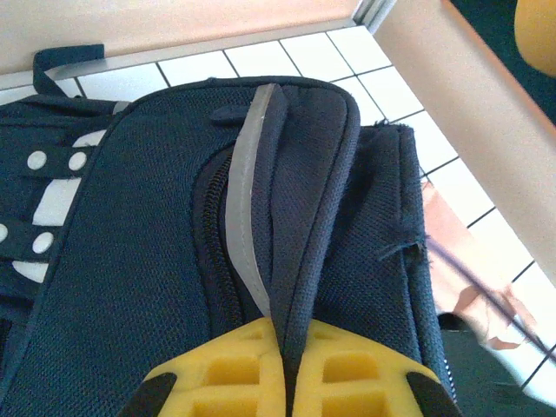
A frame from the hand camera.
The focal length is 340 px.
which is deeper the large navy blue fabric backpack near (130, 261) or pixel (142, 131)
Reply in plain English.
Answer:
Given the large navy blue fabric backpack near (130, 261) and pixel (142, 131), the farther one from the lens is pixel (142, 131).
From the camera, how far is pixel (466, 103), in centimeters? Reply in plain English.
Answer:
The z-distance from the camera to pixel (466, 103) is 58.6 cm.
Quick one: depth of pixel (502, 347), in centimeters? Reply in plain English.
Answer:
Relative to the camera, pixel (502, 347) sits at a depth of 44.8 cm.
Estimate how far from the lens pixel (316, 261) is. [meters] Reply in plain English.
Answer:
The range from the camera to pixel (316, 261) is 0.079 m.
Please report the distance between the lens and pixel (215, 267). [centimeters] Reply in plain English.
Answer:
The camera sees pixel (215, 267) at a depth of 11.7 cm.
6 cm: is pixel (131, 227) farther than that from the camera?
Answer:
Yes.
